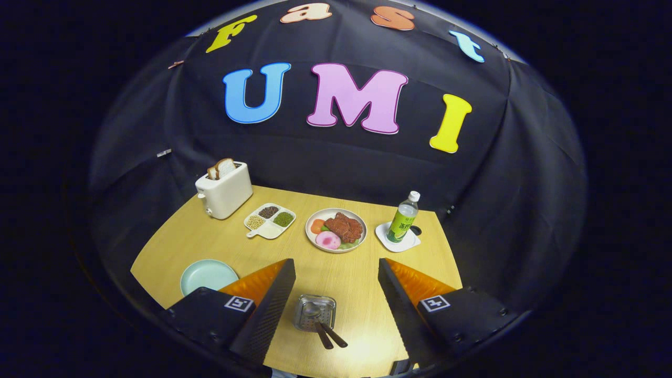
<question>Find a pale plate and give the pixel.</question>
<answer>(207, 276)</answer>
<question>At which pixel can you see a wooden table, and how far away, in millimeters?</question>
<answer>(220, 246), 446 millimetres</answer>
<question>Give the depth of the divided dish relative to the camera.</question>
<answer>About 570 millimetres.</answer>
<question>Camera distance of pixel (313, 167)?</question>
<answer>About 699 millimetres.</answer>
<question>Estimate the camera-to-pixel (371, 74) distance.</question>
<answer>About 431 millimetres.</answer>
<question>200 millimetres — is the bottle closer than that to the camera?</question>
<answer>No.</answer>
